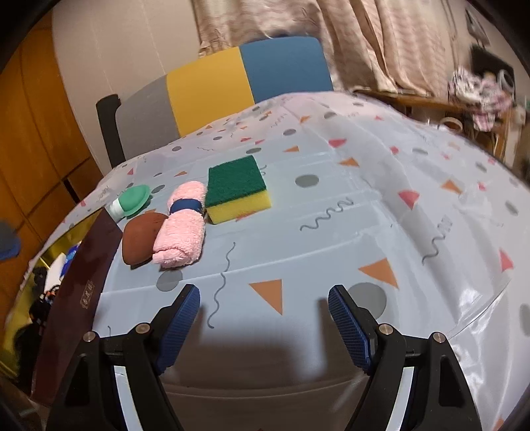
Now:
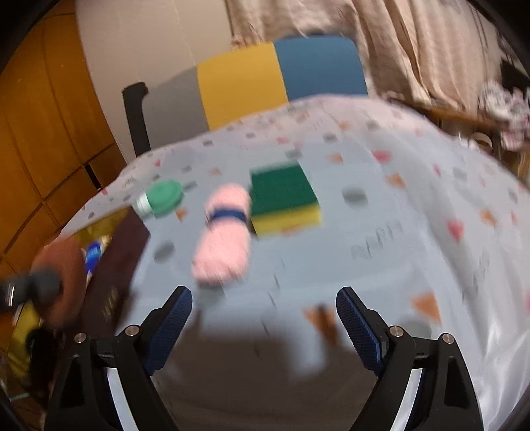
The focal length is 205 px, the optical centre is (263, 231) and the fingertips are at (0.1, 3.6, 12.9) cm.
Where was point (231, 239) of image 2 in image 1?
[185, 227]
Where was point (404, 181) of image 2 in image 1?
[358, 162]
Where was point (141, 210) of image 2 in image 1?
[114, 213]
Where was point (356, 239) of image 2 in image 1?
[305, 217]
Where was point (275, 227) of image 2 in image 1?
[229, 215]
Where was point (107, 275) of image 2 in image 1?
[84, 271]
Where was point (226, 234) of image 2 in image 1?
[181, 222]
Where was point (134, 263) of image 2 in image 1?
[109, 261]
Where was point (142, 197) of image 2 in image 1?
[115, 201]
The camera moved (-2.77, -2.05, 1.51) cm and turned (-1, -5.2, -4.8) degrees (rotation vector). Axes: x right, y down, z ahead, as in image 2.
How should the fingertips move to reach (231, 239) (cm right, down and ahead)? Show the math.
Same point in image 1: (185, 227)
Lens distortion: too large to triangulate
Estimated depth ≈ 17.3 cm
Right of the camera = (x − centre x) × depth ÷ focal length = (231 − 263) × 17.3 ÷ 205 = -2.7 cm
Down from the camera = (y − centre y) × depth ÷ focal length = (239 − 231) × 17.3 ÷ 205 = 0.7 cm
Offset = (right, down, depth) − fingertips = (-2.7, 0.7, 17.3) − (0.1, 3.6, 12.9) = (-2.8, -2.9, 4.4) cm
Between the fingers? no
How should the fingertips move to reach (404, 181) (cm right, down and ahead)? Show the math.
Same point in image 1: (358, 162)
Lens distortion: too large to triangulate
Estimated depth ≈ 21.9 cm
Right of the camera ≈ 18.9 cm
Down from the camera ≈ -6.7 cm
Offset = (right, down, depth) − fingertips = (18.9, -6.7, 21.9) − (0.1, 3.6, 12.9) = (18.8, -10.3, 9.0) cm
Between the fingers? no
